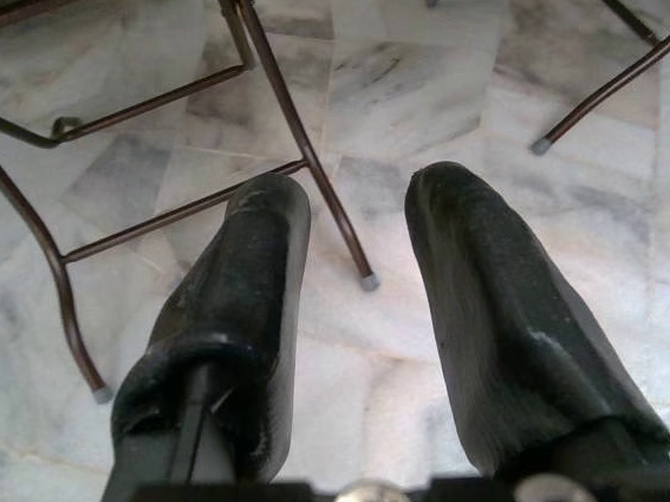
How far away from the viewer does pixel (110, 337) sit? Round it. The estimated depth of pixel (110, 337) from the camera is 82 centimetres.
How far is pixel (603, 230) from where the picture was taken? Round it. The distance between the lens and pixel (603, 230) is 78 centimetres.
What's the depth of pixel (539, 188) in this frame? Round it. From the viewpoint of this photo, pixel (539, 188) is 83 centimetres away.
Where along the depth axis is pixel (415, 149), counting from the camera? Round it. In camera coordinates, pixel (415, 149) has a depth of 91 centimetres.
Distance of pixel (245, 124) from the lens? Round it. The picture puts pixel (245, 124) at a depth of 102 centimetres.
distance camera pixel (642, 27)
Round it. Pixel (642, 27) sits 77 centimetres from the camera.
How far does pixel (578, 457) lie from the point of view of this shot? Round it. The range from the camera to pixel (578, 457) is 7 centimetres.
